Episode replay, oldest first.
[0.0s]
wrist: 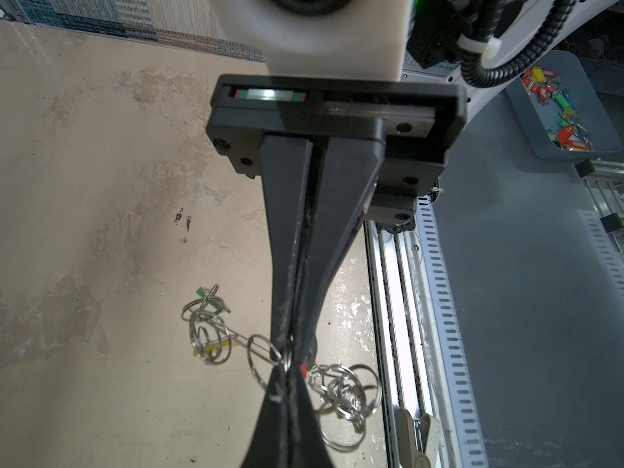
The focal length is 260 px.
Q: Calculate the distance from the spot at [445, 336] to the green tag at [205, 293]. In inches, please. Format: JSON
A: {"estimate_in": 14.7}
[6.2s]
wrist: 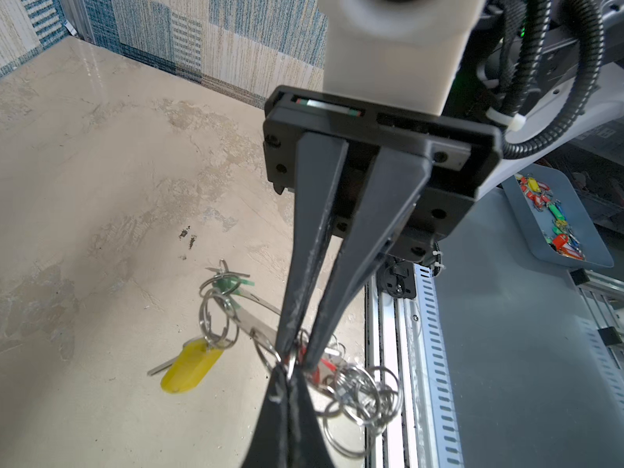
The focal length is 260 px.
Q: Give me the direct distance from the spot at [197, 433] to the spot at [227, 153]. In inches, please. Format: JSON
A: {"estimate_in": 16.6}
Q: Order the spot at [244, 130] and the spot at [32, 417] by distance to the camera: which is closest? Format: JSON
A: {"estimate": "spot at [32, 417]"}
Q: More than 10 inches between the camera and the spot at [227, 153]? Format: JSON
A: {"estimate": true}
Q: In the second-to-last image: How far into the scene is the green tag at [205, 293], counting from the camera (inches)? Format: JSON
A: {"estimate_in": 14.4}
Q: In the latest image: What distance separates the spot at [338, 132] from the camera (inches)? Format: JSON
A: {"estimate_in": 4.4}
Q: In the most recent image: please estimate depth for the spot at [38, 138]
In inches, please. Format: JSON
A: {"estimate_in": 14.9}
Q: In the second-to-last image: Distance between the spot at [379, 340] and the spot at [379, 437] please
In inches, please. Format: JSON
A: {"estimate_in": 4.6}
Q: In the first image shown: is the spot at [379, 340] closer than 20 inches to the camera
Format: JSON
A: {"estimate": true}
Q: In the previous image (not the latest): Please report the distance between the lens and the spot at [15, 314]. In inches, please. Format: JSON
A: {"estimate_in": 11.7}
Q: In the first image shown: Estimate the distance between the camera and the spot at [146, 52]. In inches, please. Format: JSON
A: {"estimate_in": 19.4}
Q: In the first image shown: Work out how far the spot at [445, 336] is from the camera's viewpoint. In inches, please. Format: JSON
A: {"estimate_in": 17.3}
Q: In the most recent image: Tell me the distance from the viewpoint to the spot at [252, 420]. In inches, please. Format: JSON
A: {"estimate_in": 12.3}
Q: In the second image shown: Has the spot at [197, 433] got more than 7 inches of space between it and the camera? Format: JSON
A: {"estimate": true}
